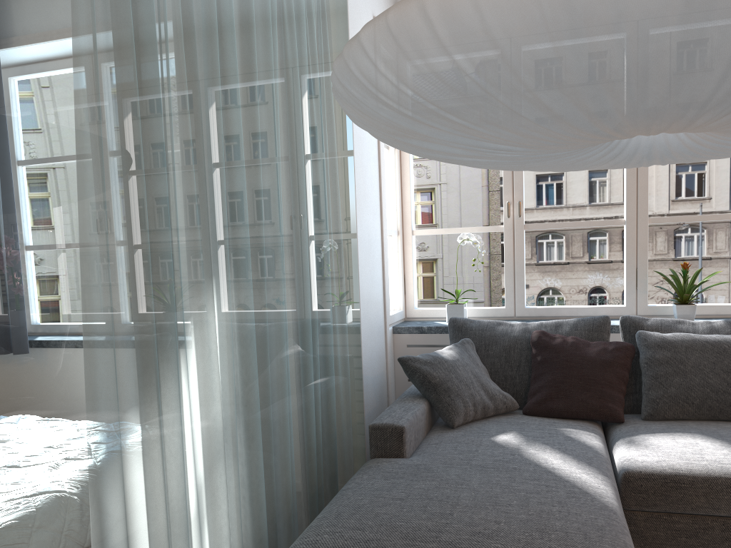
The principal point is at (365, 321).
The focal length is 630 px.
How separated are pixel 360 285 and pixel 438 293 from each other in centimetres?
5916

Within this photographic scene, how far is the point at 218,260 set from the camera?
6.05 feet

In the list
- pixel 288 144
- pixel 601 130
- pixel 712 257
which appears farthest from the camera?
pixel 712 257

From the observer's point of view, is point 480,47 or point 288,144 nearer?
point 480,47

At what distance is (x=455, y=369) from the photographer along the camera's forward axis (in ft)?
9.88

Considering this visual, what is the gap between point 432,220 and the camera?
61.7m

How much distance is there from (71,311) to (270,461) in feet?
3.43

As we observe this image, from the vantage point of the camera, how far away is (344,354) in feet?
9.58

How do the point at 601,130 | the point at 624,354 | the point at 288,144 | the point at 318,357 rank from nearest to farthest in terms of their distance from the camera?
the point at 601,130 < the point at 288,144 < the point at 318,357 < the point at 624,354

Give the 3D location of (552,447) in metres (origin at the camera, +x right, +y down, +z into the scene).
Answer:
(0.75, 0.50, 2.53)

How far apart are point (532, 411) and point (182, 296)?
191 cm

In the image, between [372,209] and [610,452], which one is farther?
[372,209]

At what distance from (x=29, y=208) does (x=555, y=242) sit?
59.3 m

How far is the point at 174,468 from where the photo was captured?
1625mm

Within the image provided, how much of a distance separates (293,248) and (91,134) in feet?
3.52

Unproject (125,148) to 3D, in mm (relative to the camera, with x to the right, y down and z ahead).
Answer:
(-551, -398, 1453)

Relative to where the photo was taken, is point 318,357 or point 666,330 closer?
point 318,357

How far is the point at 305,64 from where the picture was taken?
250 cm

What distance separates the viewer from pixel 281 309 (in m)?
2.26

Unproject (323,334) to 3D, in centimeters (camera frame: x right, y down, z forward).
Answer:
(-18, 5, 266)

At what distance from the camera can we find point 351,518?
1931 millimetres

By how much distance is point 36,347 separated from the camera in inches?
47.2

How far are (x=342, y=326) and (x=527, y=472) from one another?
1.07m
